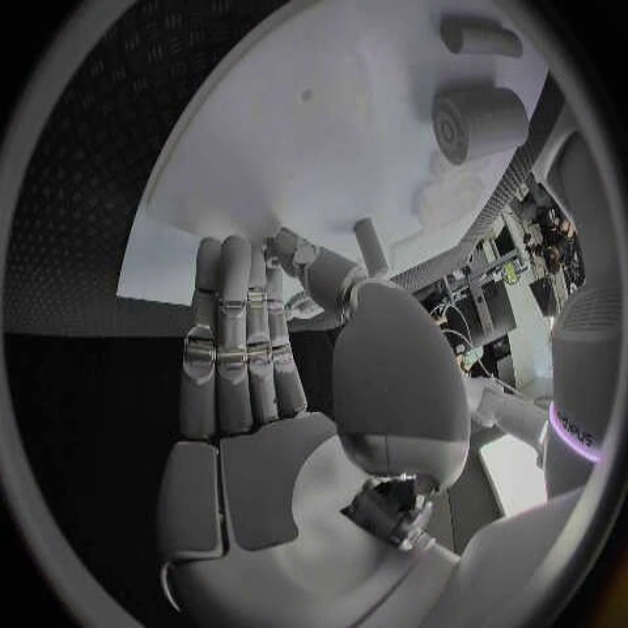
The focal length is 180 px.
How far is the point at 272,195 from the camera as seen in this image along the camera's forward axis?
0.321 feet

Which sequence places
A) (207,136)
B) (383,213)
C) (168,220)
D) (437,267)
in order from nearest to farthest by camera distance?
(207,136)
(168,220)
(383,213)
(437,267)

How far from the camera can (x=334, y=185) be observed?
0.103m

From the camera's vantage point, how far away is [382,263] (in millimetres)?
123

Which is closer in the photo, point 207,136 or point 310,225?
point 207,136

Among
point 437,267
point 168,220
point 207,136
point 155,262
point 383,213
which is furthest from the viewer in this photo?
point 437,267

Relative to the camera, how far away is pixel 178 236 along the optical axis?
95 millimetres

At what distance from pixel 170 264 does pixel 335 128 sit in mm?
138

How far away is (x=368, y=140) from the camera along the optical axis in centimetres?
7.7

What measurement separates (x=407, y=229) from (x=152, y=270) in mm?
255

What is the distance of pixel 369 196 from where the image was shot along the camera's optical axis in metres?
0.120

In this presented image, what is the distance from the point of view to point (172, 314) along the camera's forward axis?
0.185 m

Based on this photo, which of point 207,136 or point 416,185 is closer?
point 207,136

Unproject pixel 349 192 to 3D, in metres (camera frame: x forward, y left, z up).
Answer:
(0.112, -0.029, 0.068)

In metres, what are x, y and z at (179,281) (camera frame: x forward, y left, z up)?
(0.136, 0.119, 0.023)

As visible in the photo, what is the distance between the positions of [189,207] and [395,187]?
0.143m

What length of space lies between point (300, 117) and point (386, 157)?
6.0cm

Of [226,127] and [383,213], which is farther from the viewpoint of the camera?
[383,213]

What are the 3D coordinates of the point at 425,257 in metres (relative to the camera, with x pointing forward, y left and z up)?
(0.263, -0.204, 0.078)

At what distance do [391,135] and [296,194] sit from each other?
65 mm

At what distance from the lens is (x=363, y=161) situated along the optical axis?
0.090 meters

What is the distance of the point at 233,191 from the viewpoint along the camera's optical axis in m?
0.086

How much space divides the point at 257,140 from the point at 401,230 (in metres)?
0.171
